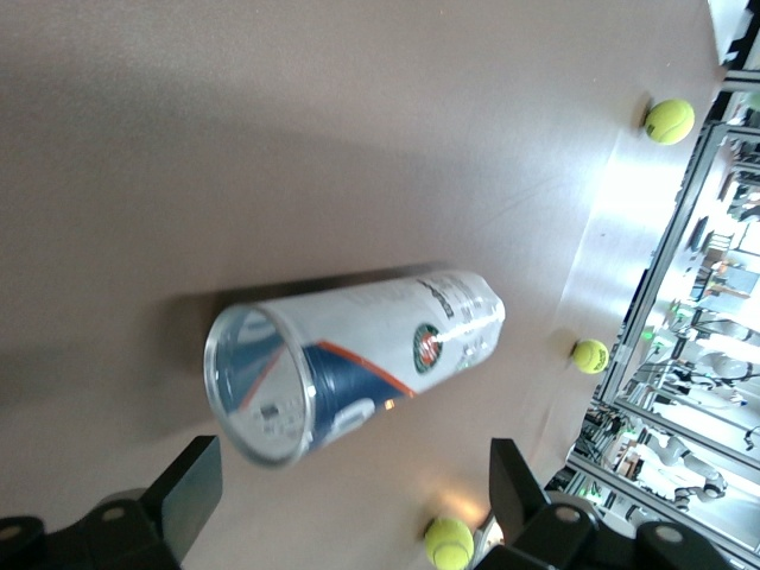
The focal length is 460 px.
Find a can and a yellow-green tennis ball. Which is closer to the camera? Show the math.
Can: at (299, 368), depth ≈ 19.6 cm
Yellow-green tennis ball: at (669, 124), depth ≈ 72.3 cm
Depths: 19.6 < 72.3
Closer to the camera: can
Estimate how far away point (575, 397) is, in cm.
121.7
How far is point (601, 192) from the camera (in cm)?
71.0
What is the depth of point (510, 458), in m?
0.134
